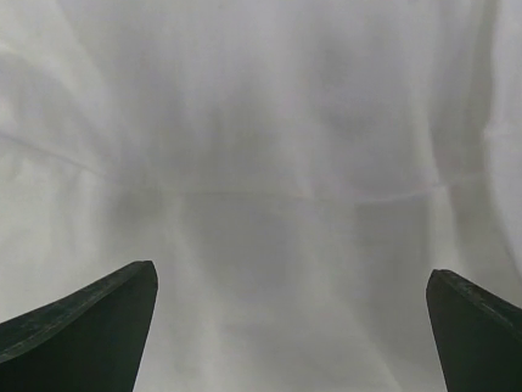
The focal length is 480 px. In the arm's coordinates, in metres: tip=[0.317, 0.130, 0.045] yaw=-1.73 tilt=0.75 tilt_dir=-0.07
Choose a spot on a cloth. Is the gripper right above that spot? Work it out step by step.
Cloth: at (304, 121)
Where the gripper would land: (295, 265)
Error right in the picture ≈ 0.003 m
Error up in the picture ≈ 0.051 m
Picture right, in the arm's axes = (cos(yaw), sin(yaw)) = (cos(-1.73), sin(-1.73)) = (-0.159, -0.987)
Picture up, in the arm's axes = (-sin(yaw), cos(yaw)) = (0.987, -0.159)
Move = error right × picture right + error up × picture up = 0.003 × (-0.159, -0.987) + 0.051 × (0.987, -0.159) = (0.050, -0.011) m
Target = tip + move = (0.317, 0.130) + (0.050, -0.011) = (0.367, 0.119) m
Length of the move = √(0.050² + (-0.011)²) = 0.051 m
Lined up (within 0.02 m)? 0.051 ≥ 0.02, so no
